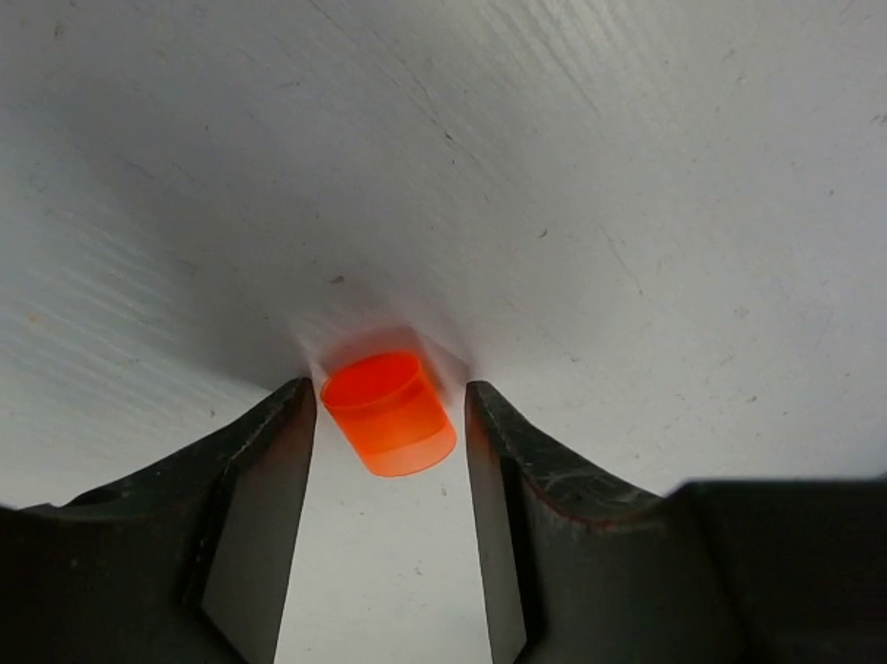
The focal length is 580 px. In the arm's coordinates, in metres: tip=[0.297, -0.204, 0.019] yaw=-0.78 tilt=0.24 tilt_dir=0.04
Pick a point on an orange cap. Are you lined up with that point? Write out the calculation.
Orange cap: pixel (380, 399)
Where the gripper would land: (386, 382)
Error right in the picture ≈ -0.003 m
Error up in the picture ≈ 0.006 m (measured parallel to the ground, though from here the point appears below the landing spot)
Picture right, in the arm's axes = (cos(yaw), sin(yaw)) = (cos(-0.78), sin(-0.78)) = (0.711, -0.703)
Picture up, in the arm's axes = (-sin(yaw), cos(yaw)) = (0.703, 0.711)
Move = error right × picture right + error up × picture up = -0.003 × (0.711, -0.703) + 0.006 × (0.703, 0.711) = (0.002, 0.006) m
Goal = tip + move = (0.297, -0.204) + (0.002, 0.006) = (0.299, -0.198) m
Distance to move = √(0.002² + 0.006²) = 0.006 m
Lined up (within 0.02 m)? 0.006 < 0.02, so yes
